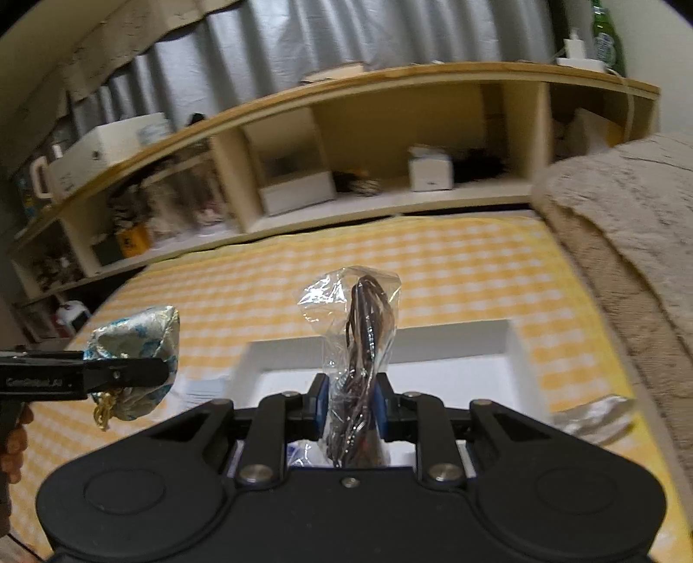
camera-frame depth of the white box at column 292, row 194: 74.4cm.
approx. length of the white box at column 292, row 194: 17.9cm.
